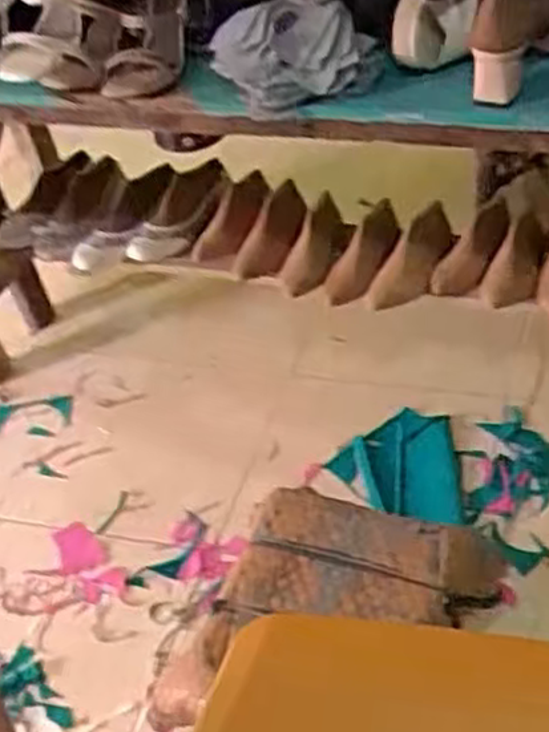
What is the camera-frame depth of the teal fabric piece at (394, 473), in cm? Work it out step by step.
Edge pixels: (323, 466), (461, 466)
Actual size parallel to the image plane: about 23.4 cm
Size in the image = 461 - 323 = 138 px
Focal length: about 930 px
Distance from the camera = focal length * actual size / size in the image = 930 * 23.4 / 138 = 157.7 cm
